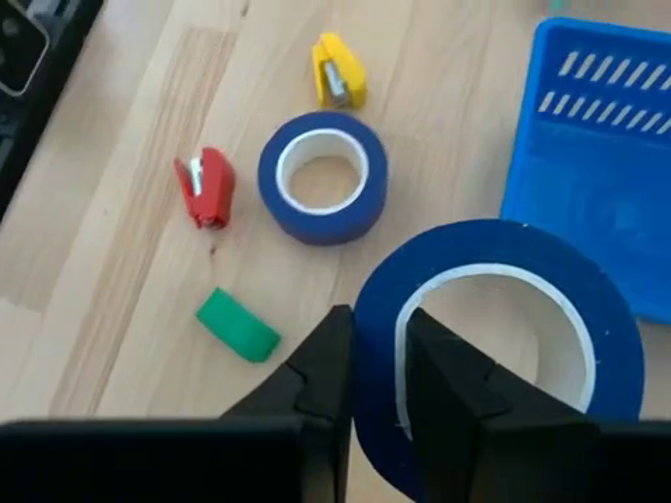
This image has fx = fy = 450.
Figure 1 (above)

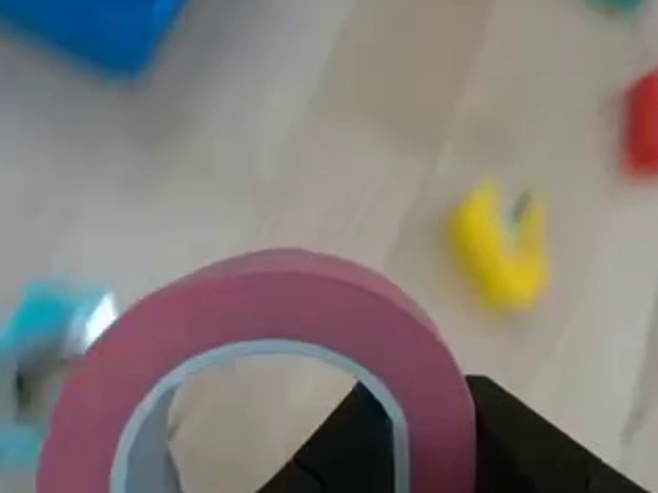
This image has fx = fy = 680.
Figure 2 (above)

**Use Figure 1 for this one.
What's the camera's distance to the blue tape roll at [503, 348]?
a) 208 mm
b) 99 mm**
a) 208 mm

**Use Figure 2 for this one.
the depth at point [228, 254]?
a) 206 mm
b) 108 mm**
a) 206 mm

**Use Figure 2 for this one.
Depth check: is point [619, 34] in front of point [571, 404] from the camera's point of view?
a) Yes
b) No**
b) No

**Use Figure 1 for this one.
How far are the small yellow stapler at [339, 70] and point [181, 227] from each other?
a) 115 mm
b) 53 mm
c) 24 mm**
a) 115 mm

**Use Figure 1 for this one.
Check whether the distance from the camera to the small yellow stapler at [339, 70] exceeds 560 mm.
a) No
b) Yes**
a) No

